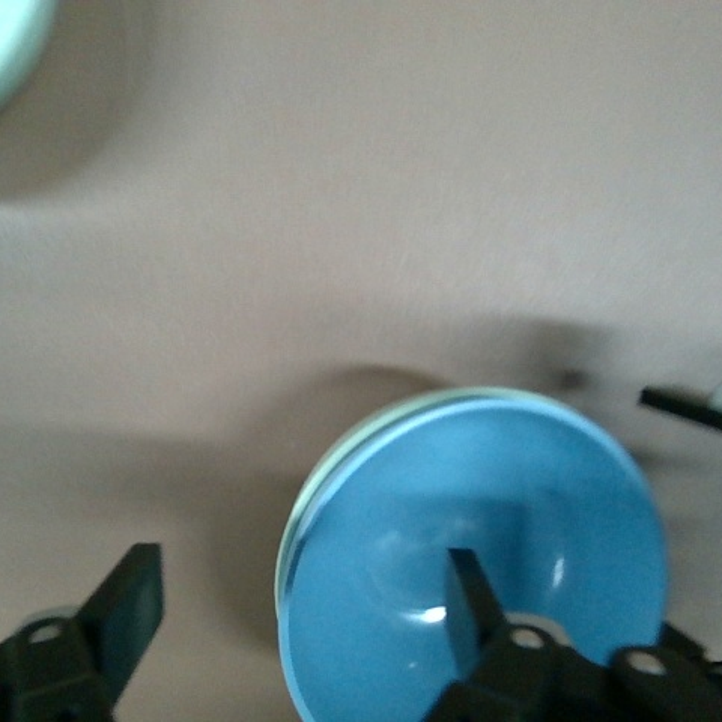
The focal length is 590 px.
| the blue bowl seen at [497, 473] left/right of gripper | Right. |
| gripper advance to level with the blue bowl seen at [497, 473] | 6.0 centimetres. |
